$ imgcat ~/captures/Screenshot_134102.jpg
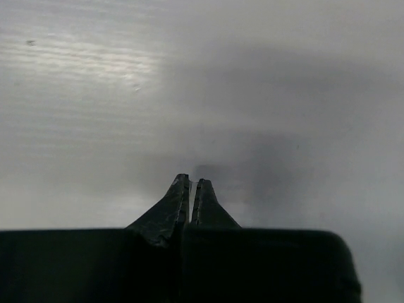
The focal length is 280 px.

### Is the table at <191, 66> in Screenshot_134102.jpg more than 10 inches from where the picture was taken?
no

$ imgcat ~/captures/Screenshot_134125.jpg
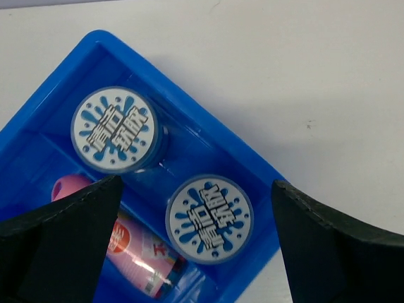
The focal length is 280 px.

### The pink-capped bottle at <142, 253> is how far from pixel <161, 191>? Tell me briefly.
Roughly 2.5 inches in a straight line.

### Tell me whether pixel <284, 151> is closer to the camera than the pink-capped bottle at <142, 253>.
no

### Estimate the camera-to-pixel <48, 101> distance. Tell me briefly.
7.7 inches or so.

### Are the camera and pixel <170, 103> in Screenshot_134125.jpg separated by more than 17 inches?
no

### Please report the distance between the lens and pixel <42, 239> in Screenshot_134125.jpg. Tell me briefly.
3.2 inches from the camera.

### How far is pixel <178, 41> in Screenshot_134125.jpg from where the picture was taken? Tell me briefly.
Approximately 11.0 inches.

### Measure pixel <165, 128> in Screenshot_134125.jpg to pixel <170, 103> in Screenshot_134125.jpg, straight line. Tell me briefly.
Straight line: 2.9 inches.

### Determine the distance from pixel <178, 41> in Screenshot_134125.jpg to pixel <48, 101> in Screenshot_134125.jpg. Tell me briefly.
About 5.6 inches apart.

